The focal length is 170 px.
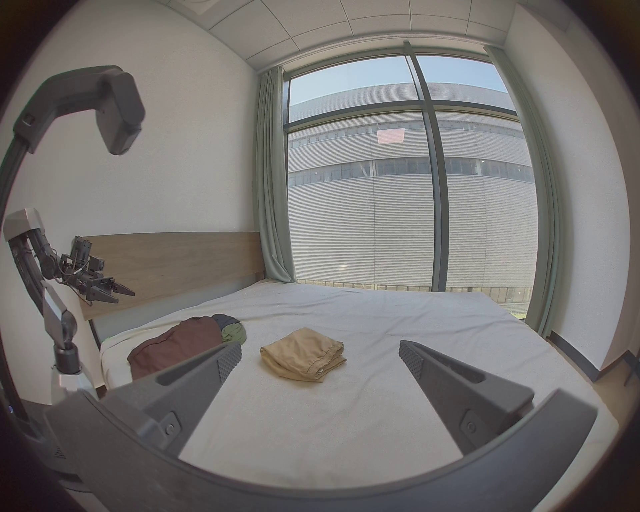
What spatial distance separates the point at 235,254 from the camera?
1385 mm

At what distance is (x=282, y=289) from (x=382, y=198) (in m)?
1.149

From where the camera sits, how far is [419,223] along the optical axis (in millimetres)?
1328

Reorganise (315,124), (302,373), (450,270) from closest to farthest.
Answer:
1. (302,373)
2. (450,270)
3. (315,124)

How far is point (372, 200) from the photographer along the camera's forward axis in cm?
144.3

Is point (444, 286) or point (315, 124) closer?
point (444, 286)

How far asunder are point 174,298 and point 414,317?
56.14 inches

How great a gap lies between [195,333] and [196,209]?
2.943 feet

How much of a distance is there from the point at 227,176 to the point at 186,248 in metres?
0.732

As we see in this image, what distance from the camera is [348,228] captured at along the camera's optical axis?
153.8 cm

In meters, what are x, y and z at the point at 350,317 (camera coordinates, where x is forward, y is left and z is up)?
(0.885, -0.170, -0.318)

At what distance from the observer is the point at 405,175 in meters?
1.319

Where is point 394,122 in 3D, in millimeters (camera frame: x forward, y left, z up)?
(1271, -704, 1249)

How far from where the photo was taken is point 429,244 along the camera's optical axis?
4.331 feet

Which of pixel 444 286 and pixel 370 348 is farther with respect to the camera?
pixel 444 286

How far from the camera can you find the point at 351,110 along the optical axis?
1335 mm

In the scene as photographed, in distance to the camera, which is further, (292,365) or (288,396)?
(292,365)

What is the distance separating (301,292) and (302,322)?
471 millimetres

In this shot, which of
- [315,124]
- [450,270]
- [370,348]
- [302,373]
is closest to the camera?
[302,373]

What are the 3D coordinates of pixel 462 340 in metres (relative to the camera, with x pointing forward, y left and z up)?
(0.550, -0.603, -0.348)

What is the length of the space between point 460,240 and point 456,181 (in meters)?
0.474

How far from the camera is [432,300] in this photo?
1007 millimetres

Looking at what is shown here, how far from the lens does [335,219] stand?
1563 mm
